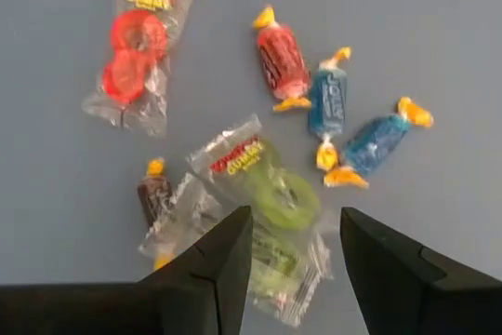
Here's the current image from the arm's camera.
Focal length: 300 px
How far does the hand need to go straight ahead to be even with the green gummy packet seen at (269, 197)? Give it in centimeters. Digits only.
2.6

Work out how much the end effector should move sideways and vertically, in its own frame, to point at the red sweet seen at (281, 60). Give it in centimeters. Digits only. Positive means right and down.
-0.5, -5.4

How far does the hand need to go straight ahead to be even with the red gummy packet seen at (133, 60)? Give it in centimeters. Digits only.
5.4

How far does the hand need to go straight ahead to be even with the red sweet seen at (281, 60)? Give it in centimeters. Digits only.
5.4

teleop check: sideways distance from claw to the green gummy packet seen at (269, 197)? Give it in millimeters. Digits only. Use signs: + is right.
-11

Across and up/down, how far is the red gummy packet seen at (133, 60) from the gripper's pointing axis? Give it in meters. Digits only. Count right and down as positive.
-0.075, -0.054

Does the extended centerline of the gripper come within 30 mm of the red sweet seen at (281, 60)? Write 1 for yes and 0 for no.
0

